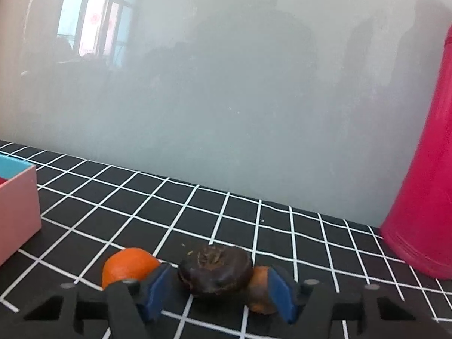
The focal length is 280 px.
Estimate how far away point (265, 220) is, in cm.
29.7
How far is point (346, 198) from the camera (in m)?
0.354
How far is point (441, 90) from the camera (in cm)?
22.6
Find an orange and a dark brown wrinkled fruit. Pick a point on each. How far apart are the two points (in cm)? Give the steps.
Orange: pixel (133, 263), depth ~ 14.9 cm
Dark brown wrinkled fruit: pixel (212, 270), depth ~ 17.5 cm
Difference in the image plane ~ 4.4 cm
Depth difference = 17.5 - 14.9 = 2.6 cm
Distance = sqrt(difference in the image plane**2 + depth difference**2) = sqrt(4.4**2 + 2.6**2) = 5.1 cm
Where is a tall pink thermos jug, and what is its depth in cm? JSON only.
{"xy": [432, 224], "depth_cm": 24.9}
